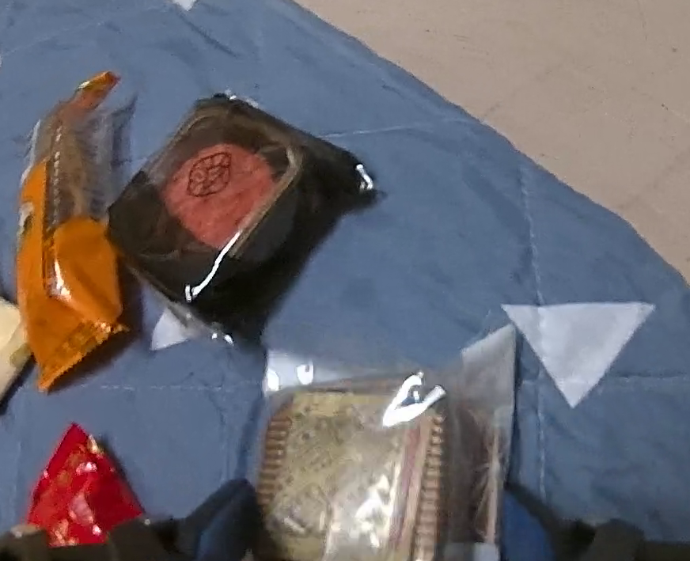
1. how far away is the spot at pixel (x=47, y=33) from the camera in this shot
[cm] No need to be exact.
The depth is 29cm.
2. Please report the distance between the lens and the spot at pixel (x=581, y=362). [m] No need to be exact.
Somewhere near 0.15m.
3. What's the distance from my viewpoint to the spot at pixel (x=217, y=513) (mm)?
It's about 107mm away.
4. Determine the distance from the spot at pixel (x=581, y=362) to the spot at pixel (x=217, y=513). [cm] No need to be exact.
Approximately 11cm.
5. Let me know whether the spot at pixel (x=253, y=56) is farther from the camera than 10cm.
yep
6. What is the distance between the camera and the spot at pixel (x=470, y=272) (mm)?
It's about 177mm away.
